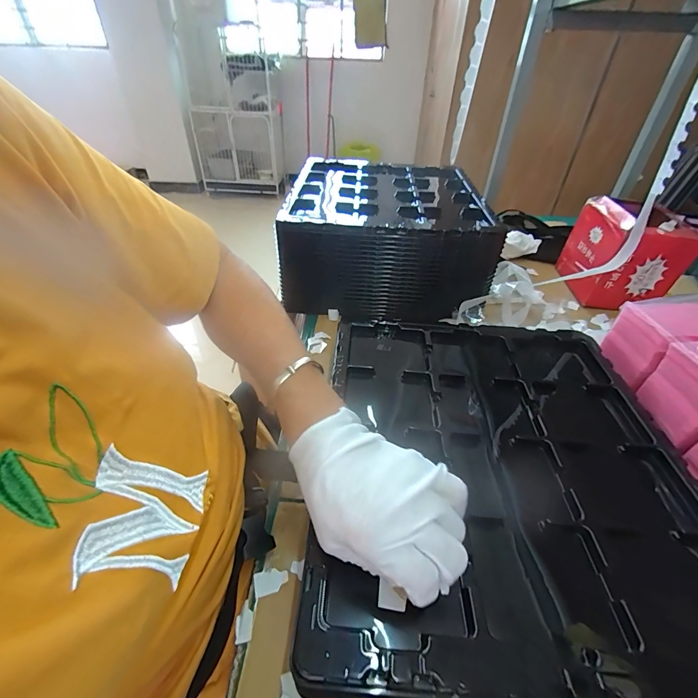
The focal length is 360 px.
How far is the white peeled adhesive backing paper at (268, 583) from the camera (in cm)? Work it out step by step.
Endpoints: (253, 579), (288, 579)
True size ≈ 2.9 cm
Apparent size = 288 - 253 = 35 px
Depth = focal length · true size / apparent size = 360 · 2.9 / 35 = 29.8 cm
